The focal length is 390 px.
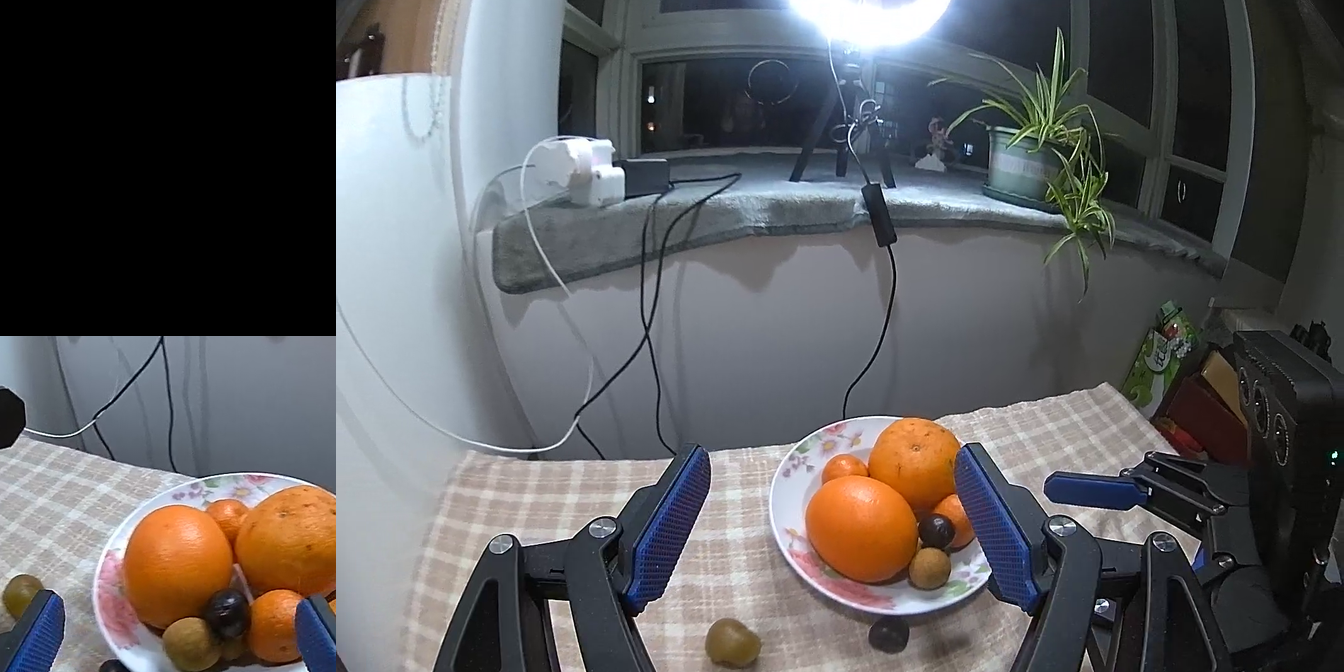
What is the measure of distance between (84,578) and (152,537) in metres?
0.096

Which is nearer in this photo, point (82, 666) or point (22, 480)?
point (82, 666)

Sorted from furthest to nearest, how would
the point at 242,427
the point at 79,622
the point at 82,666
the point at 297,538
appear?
the point at 242,427
the point at 79,622
the point at 82,666
the point at 297,538

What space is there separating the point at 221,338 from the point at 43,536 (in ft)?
0.943

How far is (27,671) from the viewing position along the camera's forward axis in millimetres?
85

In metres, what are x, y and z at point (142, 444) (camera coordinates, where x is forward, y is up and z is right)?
(0.603, 0.091, -0.039)

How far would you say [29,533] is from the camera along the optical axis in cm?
32.8

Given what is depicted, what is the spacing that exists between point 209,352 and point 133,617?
0.331 m

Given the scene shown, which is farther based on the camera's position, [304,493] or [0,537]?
[0,537]

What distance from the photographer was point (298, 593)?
0.638 ft

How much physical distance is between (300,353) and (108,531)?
265 millimetres

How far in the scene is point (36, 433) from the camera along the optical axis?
1.891 ft

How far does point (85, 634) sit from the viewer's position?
245 mm

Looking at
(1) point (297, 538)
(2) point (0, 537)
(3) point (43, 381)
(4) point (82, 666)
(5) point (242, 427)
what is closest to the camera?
(1) point (297, 538)

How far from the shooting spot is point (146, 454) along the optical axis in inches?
24.04

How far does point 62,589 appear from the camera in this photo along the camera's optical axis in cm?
27.6

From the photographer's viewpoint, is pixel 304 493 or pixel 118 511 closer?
pixel 304 493

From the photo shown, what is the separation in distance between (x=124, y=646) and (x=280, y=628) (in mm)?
82

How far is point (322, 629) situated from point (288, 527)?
0.113 meters

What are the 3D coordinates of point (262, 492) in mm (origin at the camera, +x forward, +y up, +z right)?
(284, 9, 70)

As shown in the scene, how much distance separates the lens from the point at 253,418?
0.461 metres

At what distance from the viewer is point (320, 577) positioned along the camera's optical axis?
195 millimetres

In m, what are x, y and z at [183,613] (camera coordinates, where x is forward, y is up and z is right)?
(0.199, -0.057, 0.008)
